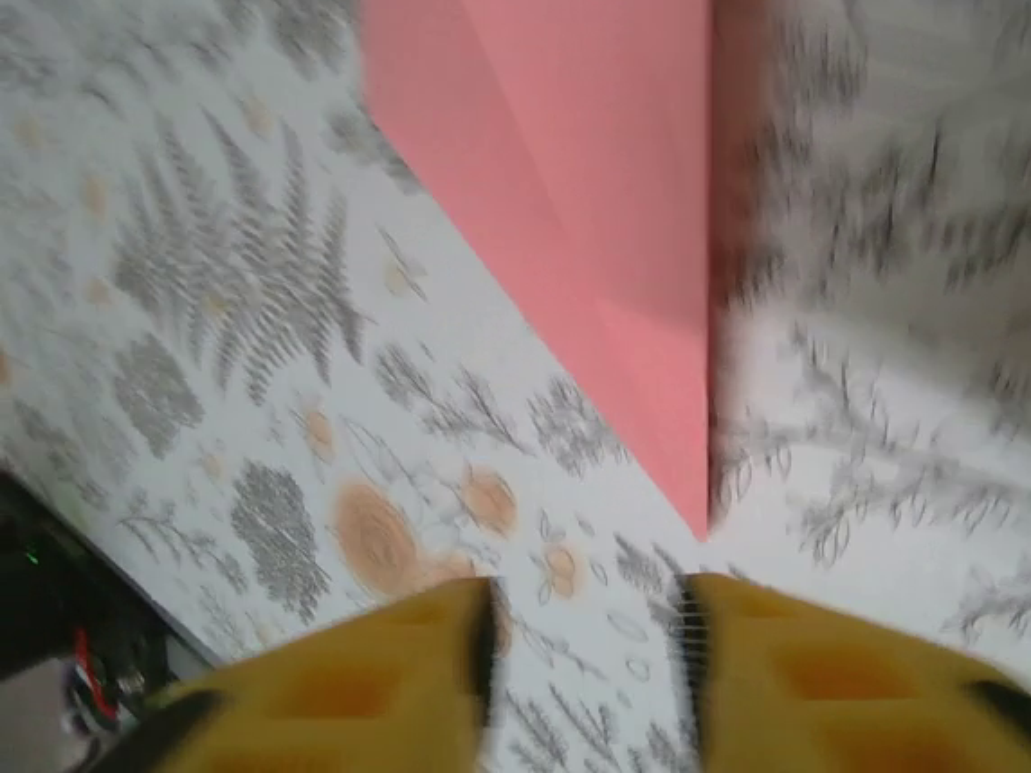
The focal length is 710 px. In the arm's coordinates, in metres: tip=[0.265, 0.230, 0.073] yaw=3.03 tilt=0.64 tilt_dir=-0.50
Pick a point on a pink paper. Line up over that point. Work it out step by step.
Pink paper: at (534, 38)
Going straight down, the gripper lands at: (761, 459)
Error right in the picture ~ -0.042 m
Error up in the picture ~ 0.083 m
Picture right, in the arm's axes = (cos(yaw), sin(yaw)) = (cos(3.03), sin(3.03)) = (-0.994, 0.111)
Picture up, in the arm's axes = (-sin(yaw), cos(yaw)) = (-0.111, -0.994)
Move = error right * picture right + error up * picture up = -0.042 * (-0.994, 0.111) + 0.083 * (-0.111, -0.994) = (0.033, -0.087) m
Target = tip + move = (0.265, 0.230) + (0.033, -0.087) = (0.298, 0.143) m
Distance to move = sqrt(0.033**2 + (-0.087)**2) = 0.093 m
Lined up already (within 0.02 m)? 0.093 >= 0.02, so no
